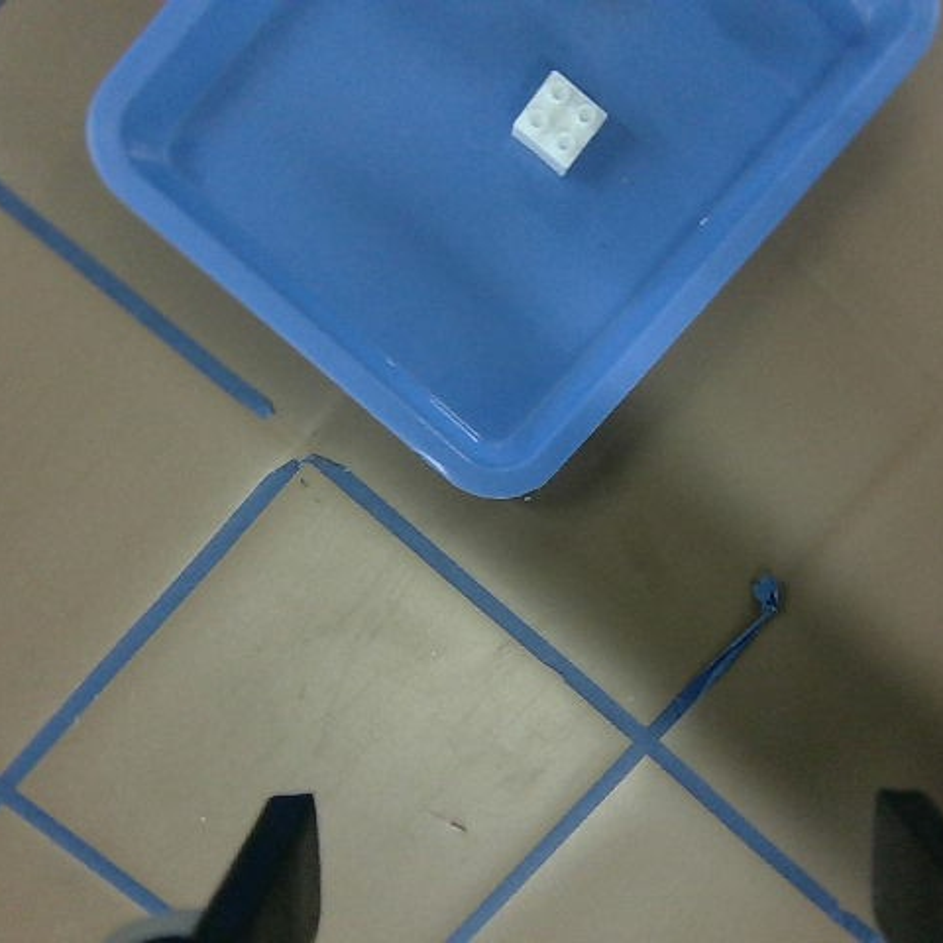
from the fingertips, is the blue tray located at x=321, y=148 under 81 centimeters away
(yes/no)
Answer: Yes.
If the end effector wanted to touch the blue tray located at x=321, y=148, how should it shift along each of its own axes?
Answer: 11.4 centimeters left / 18.5 centimeters up / 30.1 centimeters forward.
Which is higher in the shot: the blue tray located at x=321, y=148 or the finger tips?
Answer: The blue tray located at x=321, y=148.
